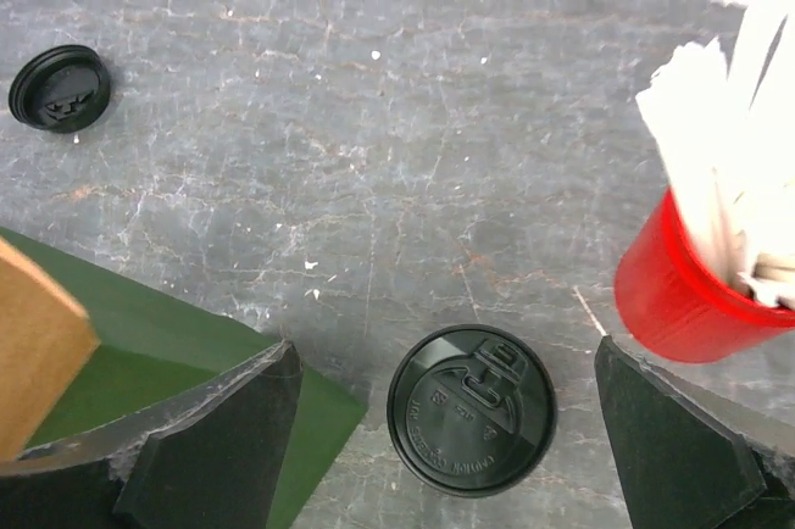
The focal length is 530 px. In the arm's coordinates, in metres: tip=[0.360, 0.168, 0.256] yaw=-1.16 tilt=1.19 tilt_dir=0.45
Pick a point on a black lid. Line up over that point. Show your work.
Black lid: pixel (471, 402)
Spot straight below the gripper: (471, 399)
Gap right in the image ≈ 0.001 m
Gap up in the image ≈ -0.001 m
Image right, in the arm's axes = (cos(yaw), sin(yaw)) = (cos(-1.16), sin(-1.16)) = (0.399, -0.917)
Image up, in the arm's axes = (-sin(yaw), cos(yaw)) = (0.917, 0.399)
Move = gap right · image right + gap up · image up = 0.001 · (0.399, -0.917) + (-0.001) · (0.917, 0.399) = (-0.001, -0.001) m
Goal = tip + move = (0.360, 0.168) + (-0.001, -0.001) = (0.359, 0.167) m
Length of the move = √((-0.001)² + (-0.001)²) = 0.001 m
Already lined up (within 0.02 m)? 0.001 < 0.02, so yes
